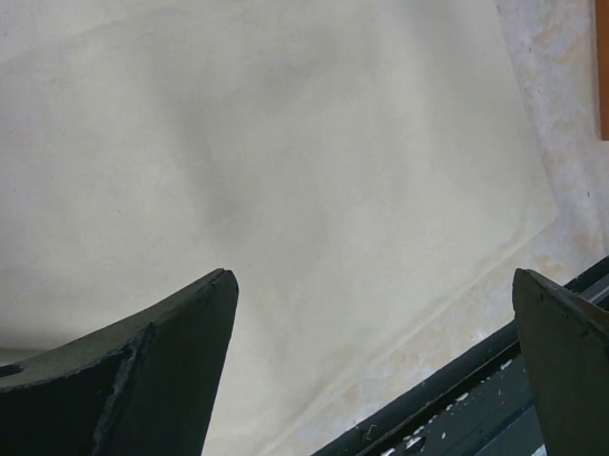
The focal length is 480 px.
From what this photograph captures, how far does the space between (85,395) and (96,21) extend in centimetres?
27.3

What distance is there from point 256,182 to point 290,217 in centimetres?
3.5

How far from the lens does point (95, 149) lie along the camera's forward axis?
0.981 feet

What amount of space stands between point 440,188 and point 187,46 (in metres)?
0.232

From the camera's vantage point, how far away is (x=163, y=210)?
31.8 cm

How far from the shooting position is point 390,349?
407mm

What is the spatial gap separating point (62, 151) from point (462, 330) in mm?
353

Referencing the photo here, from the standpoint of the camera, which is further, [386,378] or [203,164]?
[386,378]

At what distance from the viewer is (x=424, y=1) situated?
39.0 centimetres

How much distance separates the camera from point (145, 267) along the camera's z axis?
1.037 feet

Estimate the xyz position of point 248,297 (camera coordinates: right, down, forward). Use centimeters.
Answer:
(-3.8, 4.8, 34.7)

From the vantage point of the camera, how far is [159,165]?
31.5 cm

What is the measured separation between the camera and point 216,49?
0.323 m

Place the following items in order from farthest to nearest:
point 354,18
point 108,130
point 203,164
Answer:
point 354,18 > point 203,164 > point 108,130

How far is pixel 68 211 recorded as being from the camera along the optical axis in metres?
0.296

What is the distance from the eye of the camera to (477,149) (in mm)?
430

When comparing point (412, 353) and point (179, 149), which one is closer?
point (179, 149)

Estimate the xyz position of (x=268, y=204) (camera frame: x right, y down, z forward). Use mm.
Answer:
(-24, -17, 347)

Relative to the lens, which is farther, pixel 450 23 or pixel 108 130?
pixel 450 23

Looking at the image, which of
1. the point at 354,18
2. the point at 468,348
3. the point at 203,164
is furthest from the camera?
the point at 468,348

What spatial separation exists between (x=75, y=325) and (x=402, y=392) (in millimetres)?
264

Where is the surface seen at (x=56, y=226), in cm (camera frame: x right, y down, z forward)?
(-13.9, -0.1, 29.4)

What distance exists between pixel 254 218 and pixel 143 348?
0.249 meters
